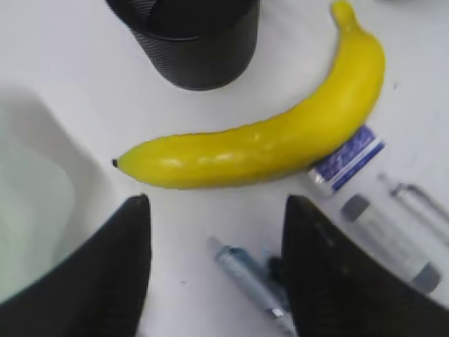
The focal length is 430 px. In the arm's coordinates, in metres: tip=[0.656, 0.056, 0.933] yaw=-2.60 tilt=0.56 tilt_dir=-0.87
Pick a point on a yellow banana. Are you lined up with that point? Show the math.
Yellow banana: pixel (263, 150)
Where the gripper would land: (233, 205)
Gap right in the image ≈ 0.018 m
Gap up in the image ≈ 0.032 m
Image right, in the arm's axes = (cos(yaw), sin(yaw)) = (cos(-2.60), sin(-2.60)) = (-0.857, -0.516)
Image up, in the arm's axes = (-sin(yaw), cos(yaw)) = (0.516, -0.857)
Move = gap right * image right + gap up * image up = 0.018 * (-0.857, -0.516) + 0.032 * (0.516, -0.857) = (0.001, -0.037) m
Target = tip + move = (0.656, 0.056) + (0.001, -0.037) = (0.657, 0.019) m
Length of the move = sqrt(0.001^2 + (-0.037)^2) = 0.037 m
Lined up (within 0.02 m)? 0.037 >= 0.02, so no
